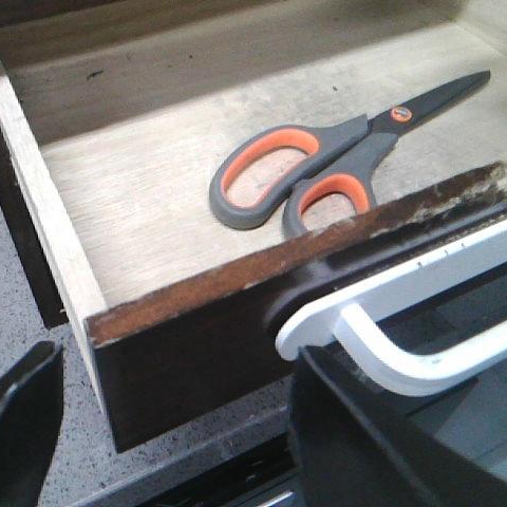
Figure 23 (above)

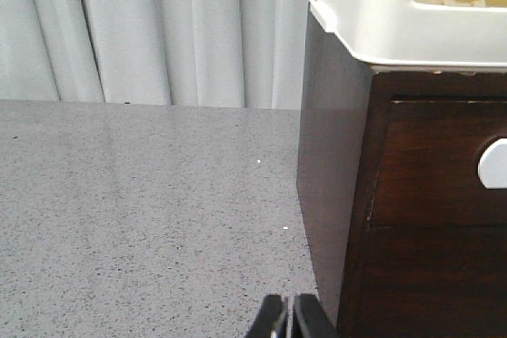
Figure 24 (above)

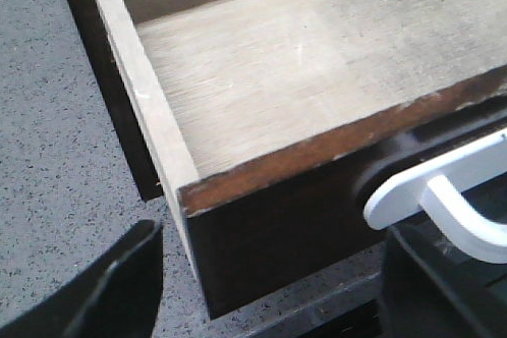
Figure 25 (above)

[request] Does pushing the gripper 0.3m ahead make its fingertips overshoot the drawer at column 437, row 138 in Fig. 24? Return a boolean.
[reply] True
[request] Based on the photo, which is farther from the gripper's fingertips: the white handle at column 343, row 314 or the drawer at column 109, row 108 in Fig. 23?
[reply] The drawer
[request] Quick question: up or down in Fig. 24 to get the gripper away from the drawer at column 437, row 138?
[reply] Down
